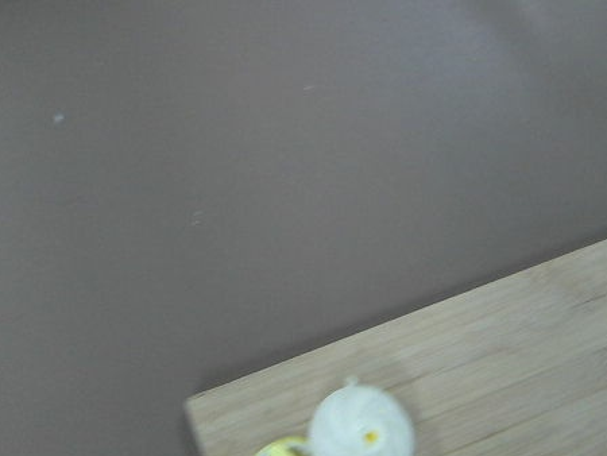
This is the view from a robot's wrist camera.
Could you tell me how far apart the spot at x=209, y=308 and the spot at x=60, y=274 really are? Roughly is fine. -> About 10 centimetres.
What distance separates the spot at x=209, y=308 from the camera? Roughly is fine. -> Looks like 42 centimetres.
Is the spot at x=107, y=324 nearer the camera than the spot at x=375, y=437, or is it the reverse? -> Going with the spot at x=375, y=437.
